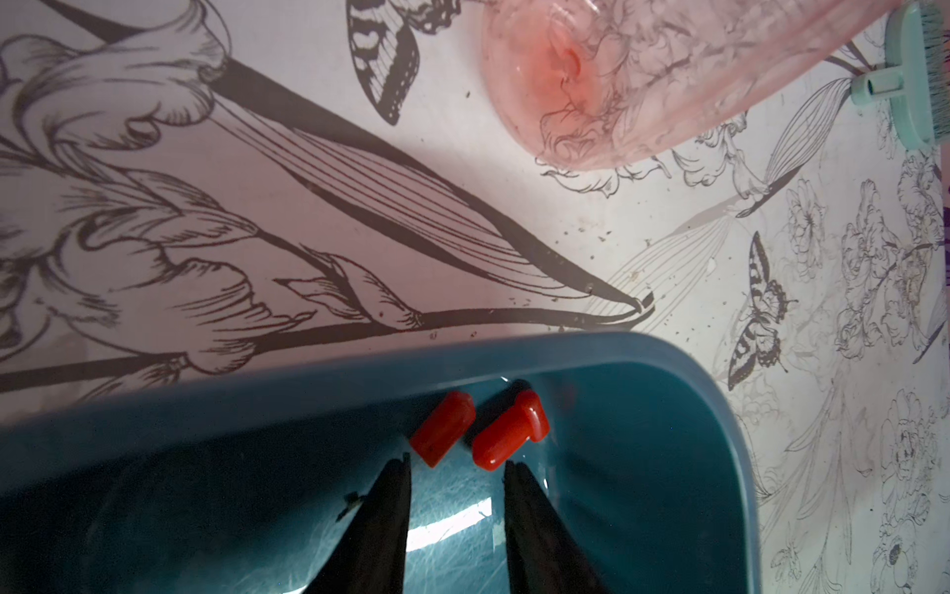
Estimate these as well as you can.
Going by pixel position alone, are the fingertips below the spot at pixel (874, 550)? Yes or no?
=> No
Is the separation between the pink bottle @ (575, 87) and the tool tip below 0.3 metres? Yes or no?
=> Yes
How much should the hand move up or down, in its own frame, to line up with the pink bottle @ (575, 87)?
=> 0.096 metres up
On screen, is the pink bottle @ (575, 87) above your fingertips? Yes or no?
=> Yes
